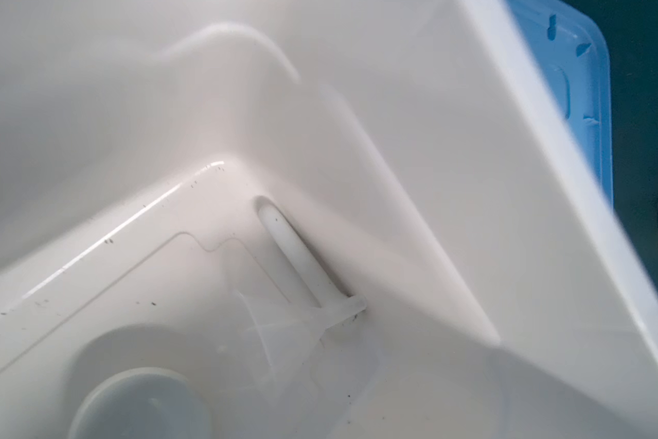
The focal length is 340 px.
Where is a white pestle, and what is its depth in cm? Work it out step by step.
Position in the image: (304, 261)
Opposite edges: (259, 206), (335, 303)
Apparent size = √((335 − 259)² + (303 − 206)²) = 123 px
Actual size ≈ 7.7 cm
Depth = focal length × actual size / apparent size = 340 × 7.7 / 123 = 21.3 cm
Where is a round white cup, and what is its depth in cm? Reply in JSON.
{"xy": [140, 417], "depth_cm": 19.4}
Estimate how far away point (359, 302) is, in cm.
23.4
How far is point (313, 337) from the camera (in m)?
0.236
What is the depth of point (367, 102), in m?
0.117
